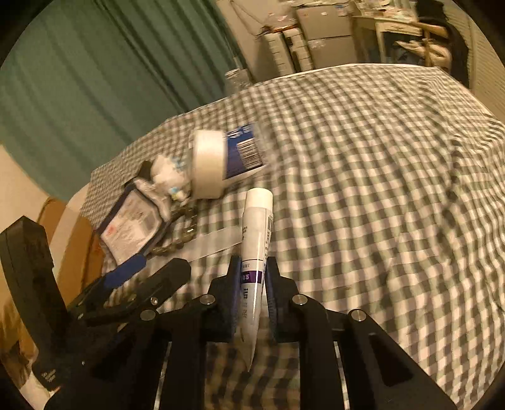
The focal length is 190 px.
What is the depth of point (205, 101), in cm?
174.8
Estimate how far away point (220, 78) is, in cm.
154.6
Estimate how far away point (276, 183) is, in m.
0.199
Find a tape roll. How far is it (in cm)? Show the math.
Location: (209, 144)
Edges: (192, 164), (226, 164)
Apparent span = 226 - 192 = 34 px
True span ≈ 3.2 cm
Distance from the camera = focal length * true span / apparent span = 190 * 3.2 / 34 = 17.9 cm
